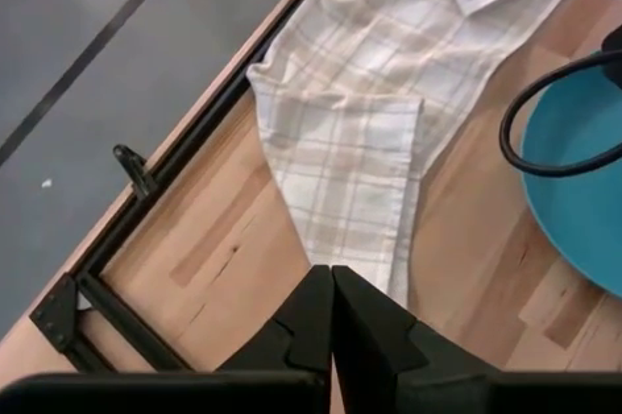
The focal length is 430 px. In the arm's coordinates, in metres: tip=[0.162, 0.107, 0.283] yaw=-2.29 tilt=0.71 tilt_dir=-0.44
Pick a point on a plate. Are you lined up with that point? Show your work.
Plate: at (604, 227)
Going straight down, the gripper lands at: (387, 340)
Offset right in the image ≈ 0.191 m
Offset up in the image ≈ 0.092 m
Image right, in the arm's axes = (cos(yaw), sin(yaw)) = (cos(-2.29), sin(-2.29)) = (-0.659, -0.752)
Image up, in the arm's axes = (-sin(yaw), cos(yaw)) = (0.752, -0.659)
Move = offset right × image right + offset up × image up = 0.191 × (-0.659, -0.752) + 0.092 × (0.752, -0.659) = (-0.057, -0.204) m
Goal = tip + move = (0.162, 0.107) + (-0.057, -0.204) = (0.105, -0.097) m
Length of the move = √((-0.057)² + (-0.204)²) = 0.212 m
Lined up (within 0.02 m)? 0.212 ≥ 0.02, so no
